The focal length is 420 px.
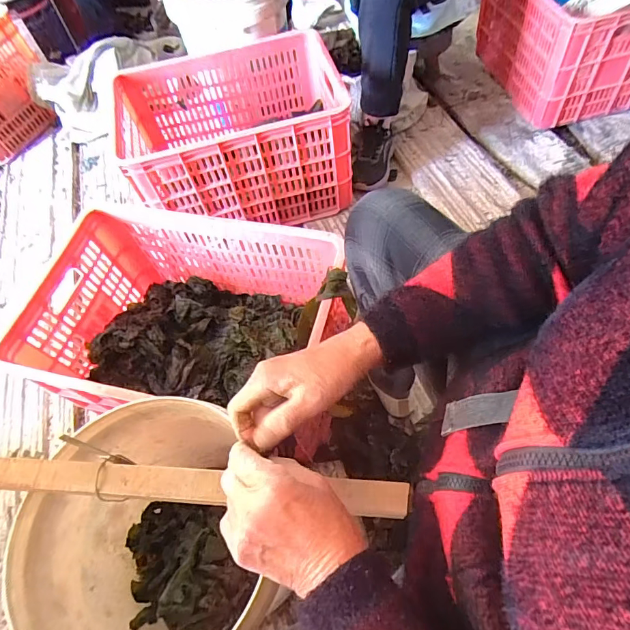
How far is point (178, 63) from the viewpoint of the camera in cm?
108.1

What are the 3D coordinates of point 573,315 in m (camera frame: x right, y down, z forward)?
(0.152, 0.000, 0.238)

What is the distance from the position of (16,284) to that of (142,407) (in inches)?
33.29

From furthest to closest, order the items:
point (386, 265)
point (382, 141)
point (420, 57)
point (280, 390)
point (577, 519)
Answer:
point (420, 57) → point (382, 141) → point (386, 265) → point (280, 390) → point (577, 519)

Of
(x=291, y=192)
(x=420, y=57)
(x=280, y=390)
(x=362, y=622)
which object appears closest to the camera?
(x=362, y=622)

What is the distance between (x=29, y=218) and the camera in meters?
1.264

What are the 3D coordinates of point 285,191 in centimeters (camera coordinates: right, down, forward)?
(-7.0, -30.4, 106.4)

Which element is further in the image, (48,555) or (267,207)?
(267,207)

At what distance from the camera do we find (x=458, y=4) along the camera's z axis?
1.168 metres

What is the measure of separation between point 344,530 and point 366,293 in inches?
13.10

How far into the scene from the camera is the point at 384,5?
3.130 feet

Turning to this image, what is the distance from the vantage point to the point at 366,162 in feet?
3.867

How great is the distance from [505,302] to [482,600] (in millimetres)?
229

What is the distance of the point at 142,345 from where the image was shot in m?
0.863

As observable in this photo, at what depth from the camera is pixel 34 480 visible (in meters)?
0.439

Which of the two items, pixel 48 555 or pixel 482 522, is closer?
pixel 482 522

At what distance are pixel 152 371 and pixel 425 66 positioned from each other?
1352 millimetres

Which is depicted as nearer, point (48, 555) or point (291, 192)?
point (48, 555)

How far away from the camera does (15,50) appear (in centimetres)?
132.8

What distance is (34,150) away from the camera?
4.677 ft

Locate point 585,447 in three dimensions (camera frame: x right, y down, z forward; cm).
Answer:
(12.9, 6.3, 18.9)

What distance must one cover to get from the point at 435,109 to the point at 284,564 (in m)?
1.414

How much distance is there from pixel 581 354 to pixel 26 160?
1680mm
